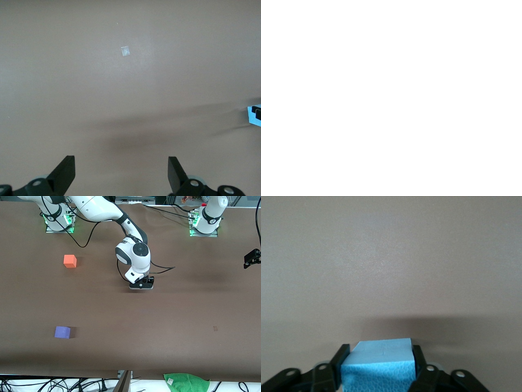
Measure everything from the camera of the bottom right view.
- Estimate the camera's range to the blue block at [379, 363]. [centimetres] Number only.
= 12.1
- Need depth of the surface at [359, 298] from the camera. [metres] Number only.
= 0.179
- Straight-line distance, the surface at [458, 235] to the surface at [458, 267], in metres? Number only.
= 0.035
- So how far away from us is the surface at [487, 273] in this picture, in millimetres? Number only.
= 170
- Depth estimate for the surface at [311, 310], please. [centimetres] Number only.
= 18.2
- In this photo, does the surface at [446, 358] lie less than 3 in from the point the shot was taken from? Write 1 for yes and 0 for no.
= 0
